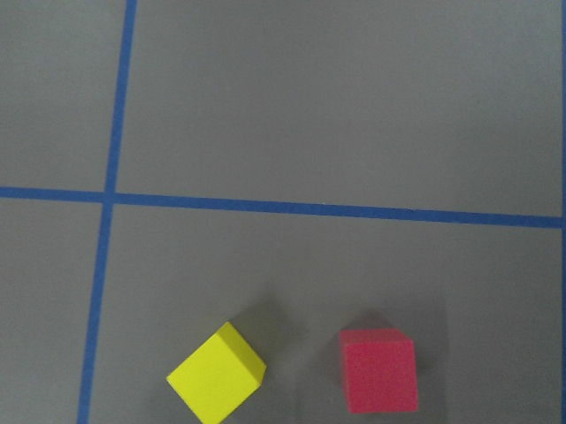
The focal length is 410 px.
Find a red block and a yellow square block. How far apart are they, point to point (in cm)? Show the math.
Red block: pixel (378, 357), depth: about 30.1 cm
Yellow square block: pixel (223, 371), depth: about 30.2 cm
Difference across the image: about 11.4 cm
Depth difference = 30.2 - 30.1 = 0.1 cm
Total distance = sqrt(difference across the image^2 + depth difference^2) = sqrt(11.4^2 + 0.1^2) = 11.4 cm
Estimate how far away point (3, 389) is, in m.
0.358
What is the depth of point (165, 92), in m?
0.376
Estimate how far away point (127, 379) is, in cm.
35.5
